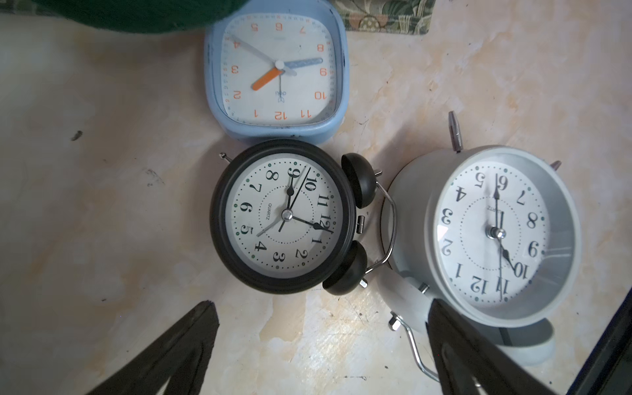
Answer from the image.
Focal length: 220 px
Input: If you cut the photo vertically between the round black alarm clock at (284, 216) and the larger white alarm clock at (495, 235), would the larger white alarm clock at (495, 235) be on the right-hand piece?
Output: Yes
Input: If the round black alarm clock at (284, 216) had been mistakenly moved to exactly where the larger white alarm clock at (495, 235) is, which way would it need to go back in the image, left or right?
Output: Left
